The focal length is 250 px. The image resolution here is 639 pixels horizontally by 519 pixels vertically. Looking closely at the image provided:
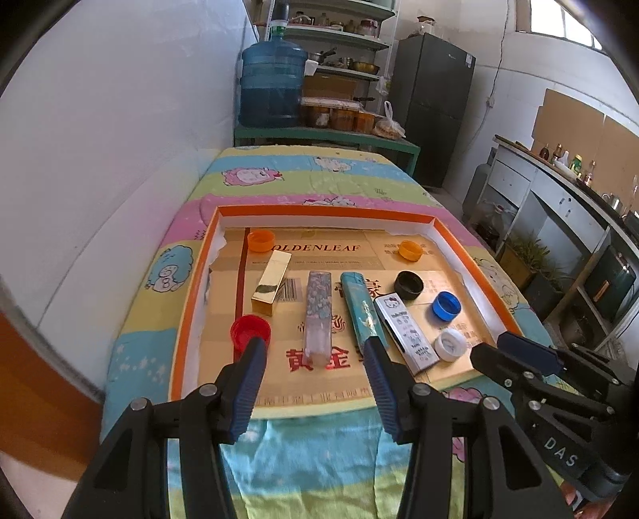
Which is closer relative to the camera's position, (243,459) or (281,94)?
(243,459)

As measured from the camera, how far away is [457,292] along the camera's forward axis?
0.254m

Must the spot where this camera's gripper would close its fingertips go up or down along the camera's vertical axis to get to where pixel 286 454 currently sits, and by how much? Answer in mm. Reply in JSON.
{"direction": "down", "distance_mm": 77}

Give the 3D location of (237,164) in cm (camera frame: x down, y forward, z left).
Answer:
(-25.6, 49.3, 18.0)

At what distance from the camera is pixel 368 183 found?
475mm

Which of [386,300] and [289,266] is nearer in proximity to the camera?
[386,300]

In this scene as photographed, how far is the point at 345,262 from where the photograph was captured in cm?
26.2

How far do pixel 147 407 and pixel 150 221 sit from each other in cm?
26.0

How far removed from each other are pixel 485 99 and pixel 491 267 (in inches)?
87.47

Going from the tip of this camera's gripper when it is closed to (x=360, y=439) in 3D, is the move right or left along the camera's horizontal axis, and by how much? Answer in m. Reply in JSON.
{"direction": "right", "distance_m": 0.030}

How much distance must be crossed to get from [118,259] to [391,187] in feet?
1.633

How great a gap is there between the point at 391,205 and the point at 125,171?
0.401m

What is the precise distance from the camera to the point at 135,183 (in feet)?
0.647

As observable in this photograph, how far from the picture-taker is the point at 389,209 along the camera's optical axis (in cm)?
39.4

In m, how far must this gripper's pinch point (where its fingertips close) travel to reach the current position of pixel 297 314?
0.077

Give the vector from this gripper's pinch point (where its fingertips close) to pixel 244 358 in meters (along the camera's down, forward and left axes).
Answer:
(0.000, -0.032, 0.031)

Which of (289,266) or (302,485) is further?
(289,266)

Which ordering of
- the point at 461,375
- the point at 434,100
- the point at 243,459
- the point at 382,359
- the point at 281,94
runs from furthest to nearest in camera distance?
the point at 434,100
the point at 281,94
the point at 461,375
the point at 243,459
the point at 382,359

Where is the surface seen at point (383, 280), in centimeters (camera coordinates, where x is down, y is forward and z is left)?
(0.3, 24.8, -6.9)

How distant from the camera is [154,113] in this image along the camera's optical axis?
0.662 feet

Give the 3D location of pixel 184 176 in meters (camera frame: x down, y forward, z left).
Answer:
(-0.173, 0.349, 0.227)

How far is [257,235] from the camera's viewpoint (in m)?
0.272

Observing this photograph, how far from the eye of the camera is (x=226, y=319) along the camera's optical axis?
19.2cm

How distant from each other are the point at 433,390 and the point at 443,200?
230.9 cm

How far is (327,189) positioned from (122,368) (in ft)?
1.314

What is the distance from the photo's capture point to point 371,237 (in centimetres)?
31.0

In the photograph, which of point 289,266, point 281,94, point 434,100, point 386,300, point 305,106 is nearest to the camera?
point 386,300
